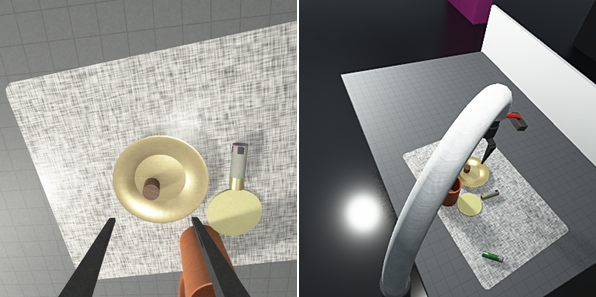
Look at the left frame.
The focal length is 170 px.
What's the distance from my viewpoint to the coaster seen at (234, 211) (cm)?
27.0 centimetres.
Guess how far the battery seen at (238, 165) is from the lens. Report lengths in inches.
9.2 inches.
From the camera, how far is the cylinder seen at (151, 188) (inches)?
9.7 inches.
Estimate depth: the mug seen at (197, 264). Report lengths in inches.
8.8 inches.
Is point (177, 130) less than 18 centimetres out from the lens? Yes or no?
No.
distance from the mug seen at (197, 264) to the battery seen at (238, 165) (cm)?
14.8 centimetres.
